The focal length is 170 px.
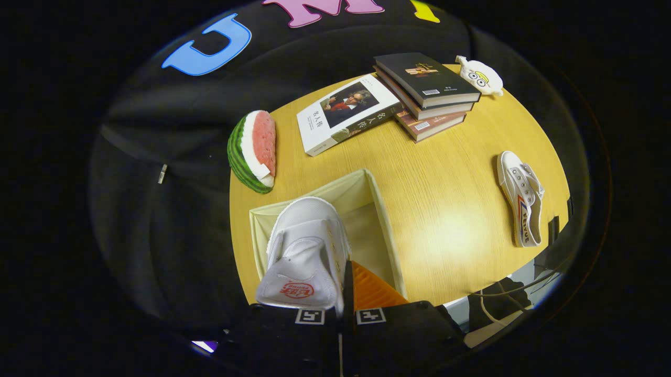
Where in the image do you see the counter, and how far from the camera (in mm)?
(450, 209), 298 mm

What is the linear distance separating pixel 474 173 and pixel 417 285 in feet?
0.993

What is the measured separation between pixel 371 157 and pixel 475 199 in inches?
10.25

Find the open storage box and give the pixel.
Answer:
[385,220]

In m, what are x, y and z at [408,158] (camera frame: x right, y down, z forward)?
(0.151, -0.094, 0.355)

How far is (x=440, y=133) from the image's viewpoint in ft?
1.110

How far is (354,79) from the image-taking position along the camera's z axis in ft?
1.661

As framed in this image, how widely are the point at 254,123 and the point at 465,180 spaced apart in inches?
22.16

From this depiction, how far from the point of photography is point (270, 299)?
0.073 m

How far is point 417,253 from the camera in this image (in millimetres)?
306

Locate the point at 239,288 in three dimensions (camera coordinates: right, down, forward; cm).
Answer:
(-50.1, 52.9, 62.2)

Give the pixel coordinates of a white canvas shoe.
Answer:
[307,251]

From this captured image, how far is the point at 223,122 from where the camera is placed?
0.558m

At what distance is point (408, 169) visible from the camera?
0.350 meters

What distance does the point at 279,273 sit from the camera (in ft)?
0.336

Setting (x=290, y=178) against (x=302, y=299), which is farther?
(x=290, y=178)

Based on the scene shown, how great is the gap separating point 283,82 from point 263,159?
16.03 inches

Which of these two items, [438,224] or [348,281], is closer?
[348,281]

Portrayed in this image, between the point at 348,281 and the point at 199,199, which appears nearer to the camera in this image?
the point at 348,281

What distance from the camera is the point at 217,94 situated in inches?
16.26
